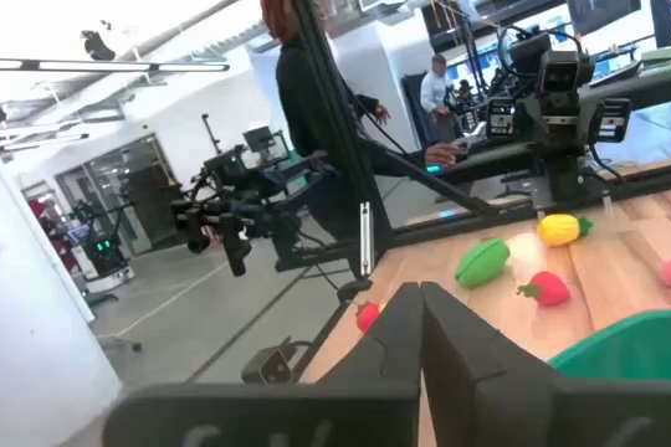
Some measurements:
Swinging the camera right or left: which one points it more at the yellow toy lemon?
right
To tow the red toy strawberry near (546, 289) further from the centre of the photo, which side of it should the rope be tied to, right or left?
right
